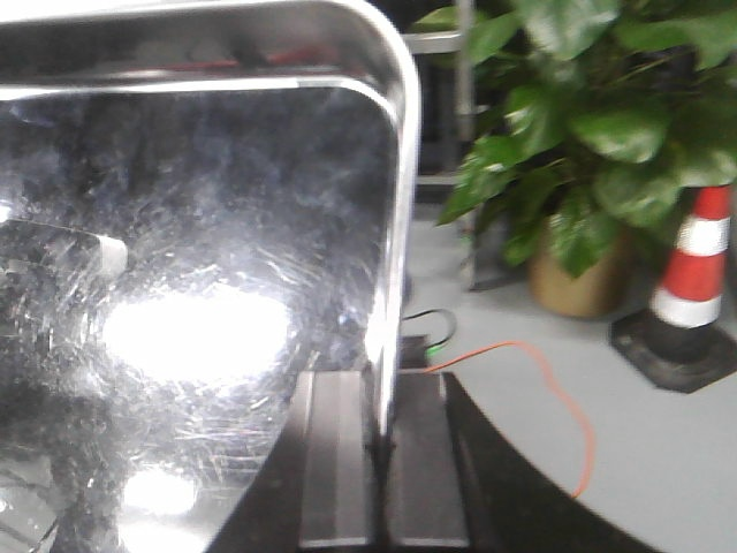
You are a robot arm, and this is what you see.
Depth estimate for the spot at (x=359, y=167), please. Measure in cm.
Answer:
About 14.8 cm.
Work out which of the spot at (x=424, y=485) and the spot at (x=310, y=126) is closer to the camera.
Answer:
The spot at (x=424, y=485).
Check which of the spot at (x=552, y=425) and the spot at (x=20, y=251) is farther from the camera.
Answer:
The spot at (x=552, y=425).
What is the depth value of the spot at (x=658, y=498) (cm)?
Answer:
About 116.1 cm.
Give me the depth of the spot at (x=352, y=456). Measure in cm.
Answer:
About 10.0 cm.
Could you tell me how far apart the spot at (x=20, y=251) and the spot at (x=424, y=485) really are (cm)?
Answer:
About 13.9 cm.
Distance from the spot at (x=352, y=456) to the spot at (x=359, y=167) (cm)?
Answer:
About 7.5 cm.
